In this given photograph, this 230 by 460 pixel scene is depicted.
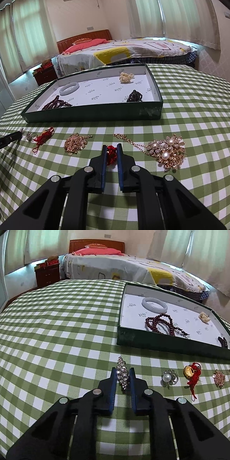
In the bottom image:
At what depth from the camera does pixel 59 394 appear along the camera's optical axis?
0.106 metres

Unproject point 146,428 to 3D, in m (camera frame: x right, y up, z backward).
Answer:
(0.031, -0.089, -0.088)

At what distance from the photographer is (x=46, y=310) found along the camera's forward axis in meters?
0.216

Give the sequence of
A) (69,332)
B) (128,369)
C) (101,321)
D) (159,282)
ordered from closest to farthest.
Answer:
(128,369)
(69,332)
(101,321)
(159,282)

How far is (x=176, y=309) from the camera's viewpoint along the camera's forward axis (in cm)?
27.0

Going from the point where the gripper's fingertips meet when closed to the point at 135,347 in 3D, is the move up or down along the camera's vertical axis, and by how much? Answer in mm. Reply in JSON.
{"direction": "up", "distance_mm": 31}

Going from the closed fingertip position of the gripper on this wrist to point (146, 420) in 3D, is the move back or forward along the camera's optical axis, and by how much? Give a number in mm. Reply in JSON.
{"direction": "back", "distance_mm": 37}

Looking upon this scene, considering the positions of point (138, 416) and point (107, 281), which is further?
point (107, 281)

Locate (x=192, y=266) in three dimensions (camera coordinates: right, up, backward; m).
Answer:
(1.154, 1.219, -1.002)

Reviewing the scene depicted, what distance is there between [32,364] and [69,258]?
1.877 metres

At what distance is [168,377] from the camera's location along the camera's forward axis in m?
0.118

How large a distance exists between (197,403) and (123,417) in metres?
0.104

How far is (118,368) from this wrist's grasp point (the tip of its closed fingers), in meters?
0.007

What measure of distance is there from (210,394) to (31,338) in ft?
1.051

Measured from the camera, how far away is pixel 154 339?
141mm

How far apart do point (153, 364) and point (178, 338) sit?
0.171 feet

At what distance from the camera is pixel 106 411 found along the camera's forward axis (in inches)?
2.31

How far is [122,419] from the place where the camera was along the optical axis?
0.095 metres

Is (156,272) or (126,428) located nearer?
(126,428)

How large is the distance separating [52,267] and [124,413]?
212.5 cm

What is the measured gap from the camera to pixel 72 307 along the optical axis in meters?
0.226

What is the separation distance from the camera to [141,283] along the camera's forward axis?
0.423 meters

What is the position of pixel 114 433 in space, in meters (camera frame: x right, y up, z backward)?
(-0.003, -0.089, -0.084)

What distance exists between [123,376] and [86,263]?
1124 millimetres

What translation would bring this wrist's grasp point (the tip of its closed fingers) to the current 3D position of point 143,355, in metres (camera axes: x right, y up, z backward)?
(0.031, 0.018, -0.023)

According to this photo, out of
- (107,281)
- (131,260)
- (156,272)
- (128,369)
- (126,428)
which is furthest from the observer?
(131,260)
